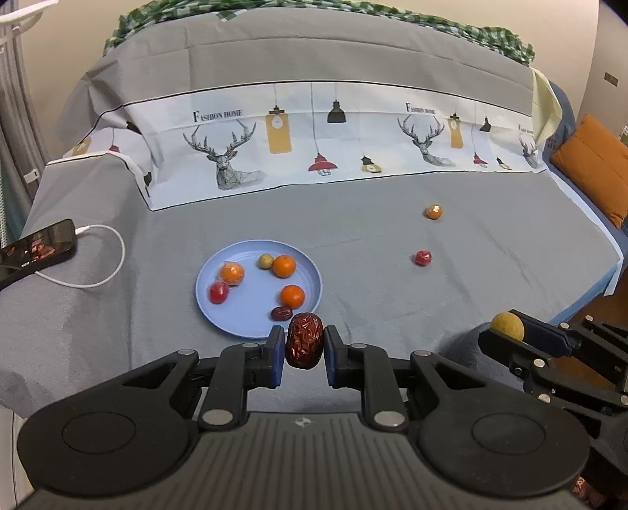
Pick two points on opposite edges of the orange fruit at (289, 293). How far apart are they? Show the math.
Real span ≈ 3.9 cm
Edge pixels: (281, 290), (304, 301)
Apparent span = √((304 - 281)² + (301 - 290)²) = 25 px
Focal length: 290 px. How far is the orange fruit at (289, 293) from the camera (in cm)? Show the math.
Distance from the camera = focal length × real span / apparent span = 290 × 3.9 / 25 = 45.2 cm
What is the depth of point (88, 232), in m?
0.335
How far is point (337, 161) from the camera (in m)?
0.772
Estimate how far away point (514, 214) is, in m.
0.688
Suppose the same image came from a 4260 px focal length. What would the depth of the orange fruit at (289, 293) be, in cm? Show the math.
Distance from the camera = focal length × real span / apparent span = 4260 × 3.9 / 25 = 664.6 cm
